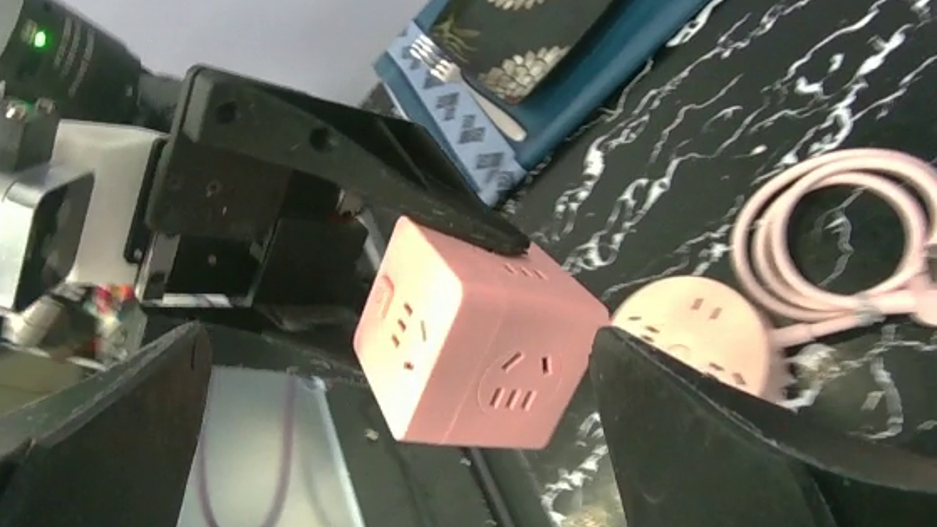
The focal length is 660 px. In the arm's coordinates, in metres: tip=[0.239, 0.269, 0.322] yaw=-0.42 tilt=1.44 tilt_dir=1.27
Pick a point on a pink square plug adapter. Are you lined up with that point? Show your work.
Pink square plug adapter: at (473, 343)
Going straight down, the gripper lands at: (799, 498)
Gap right in the image ~ -0.017 m
Gap up in the image ~ 0.018 m
Image right, in the arm's axes = (cos(yaw), sin(yaw)) = (cos(-0.42), sin(-0.42)) = (0.913, -0.408)
Image up, in the arm's axes = (-sin(yaw), cos(yaw)) = (0.408, 0.913)
Move = gap right * image right + gap up * image up = -0.017 * (0.913, -0.408) + 0.018 * (0.408, 0.913) = (-0.008, 0.023) m
Target = tip + move = (0.239, 0.269) + (-0.008, 0.023) = (0.231, 0.292) m
Length of the move = sqrt((-0.008)**2 + 0.023**2) = 0.024 m
Lined up (within 0.02 m)? 0.024 >= 0.02, so no
